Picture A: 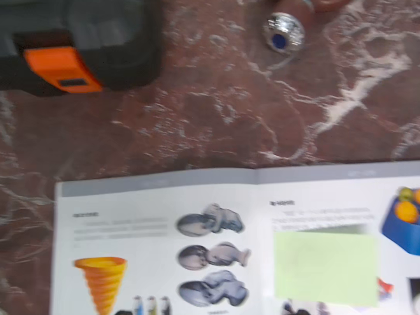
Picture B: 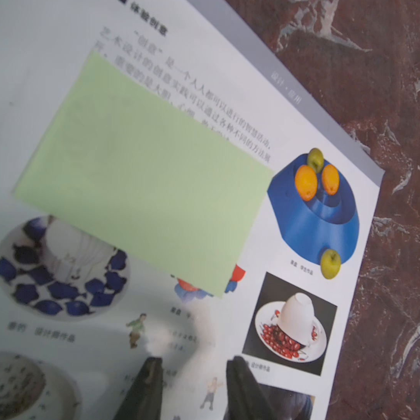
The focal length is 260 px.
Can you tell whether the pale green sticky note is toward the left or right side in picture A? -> Right.
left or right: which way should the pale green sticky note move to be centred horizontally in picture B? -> Right.
